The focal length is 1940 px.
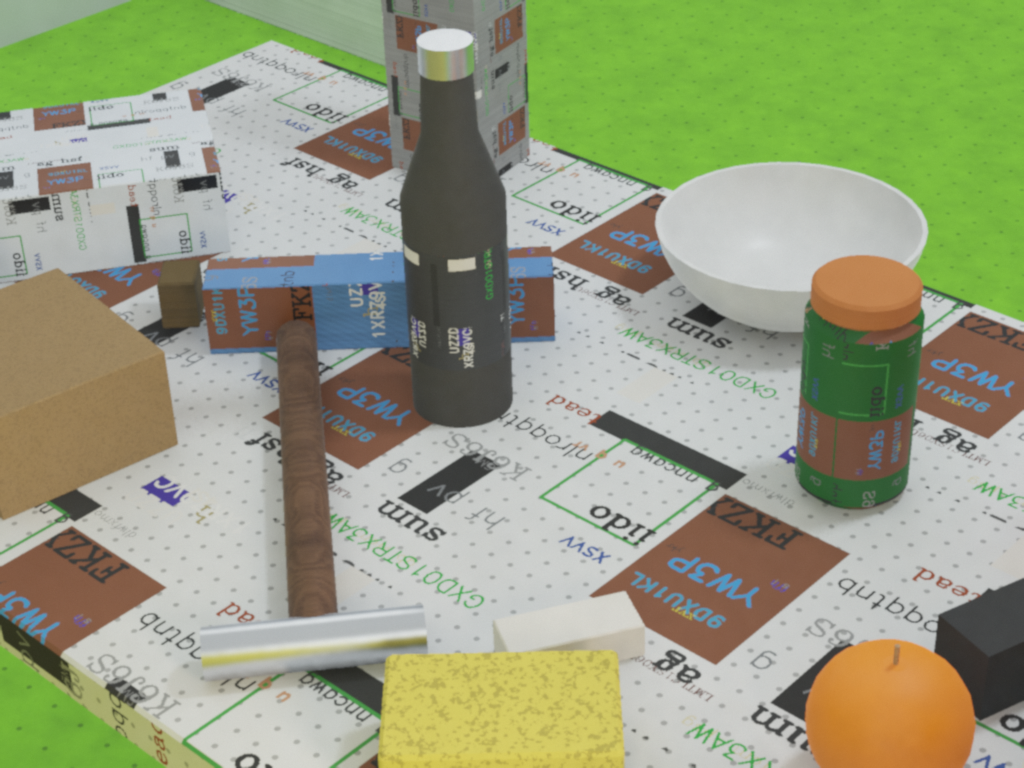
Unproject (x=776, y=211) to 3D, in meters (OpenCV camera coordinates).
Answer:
(0.176, -0.115, 1.291)

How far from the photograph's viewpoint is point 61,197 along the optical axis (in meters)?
1.27

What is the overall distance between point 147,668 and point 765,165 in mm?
554

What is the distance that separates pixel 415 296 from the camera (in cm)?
110.0

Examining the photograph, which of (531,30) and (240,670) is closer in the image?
(240,670)

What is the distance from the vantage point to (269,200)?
4.541 ft

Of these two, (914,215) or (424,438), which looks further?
(914,215)

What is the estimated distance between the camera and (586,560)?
3.374ft

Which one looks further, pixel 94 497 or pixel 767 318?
pixel 767 318

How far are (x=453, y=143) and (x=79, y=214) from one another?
1.126 feet

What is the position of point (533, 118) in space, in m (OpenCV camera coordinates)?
(0.038, -0.472, 3.438)

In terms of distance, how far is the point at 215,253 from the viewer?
1.32 meters

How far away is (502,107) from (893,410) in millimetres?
465

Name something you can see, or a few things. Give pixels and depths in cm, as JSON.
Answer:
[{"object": "box", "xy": [349, 299], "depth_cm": 119.2}, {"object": "hammer", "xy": [307, 555], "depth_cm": 99.7}]

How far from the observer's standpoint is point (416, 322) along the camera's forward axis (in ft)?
3.64

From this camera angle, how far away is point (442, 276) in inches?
42.55

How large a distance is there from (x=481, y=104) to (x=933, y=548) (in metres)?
0.50

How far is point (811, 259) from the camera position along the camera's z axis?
4.193ft
